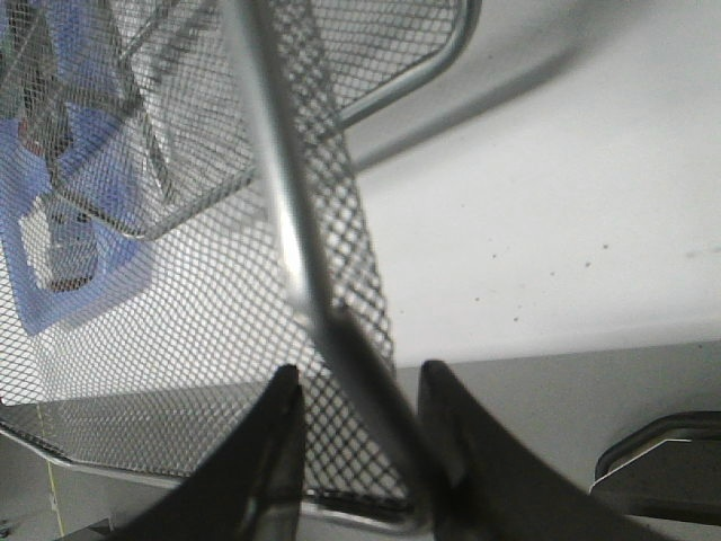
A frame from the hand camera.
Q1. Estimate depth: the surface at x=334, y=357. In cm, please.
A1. 7 cm

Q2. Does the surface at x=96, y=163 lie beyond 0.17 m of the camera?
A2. yes

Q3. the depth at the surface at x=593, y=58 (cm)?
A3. 16 cm

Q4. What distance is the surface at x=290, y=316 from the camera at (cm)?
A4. 17 cm

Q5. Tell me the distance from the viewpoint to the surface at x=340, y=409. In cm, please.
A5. 9 cm

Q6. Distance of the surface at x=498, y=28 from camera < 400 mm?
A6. yes

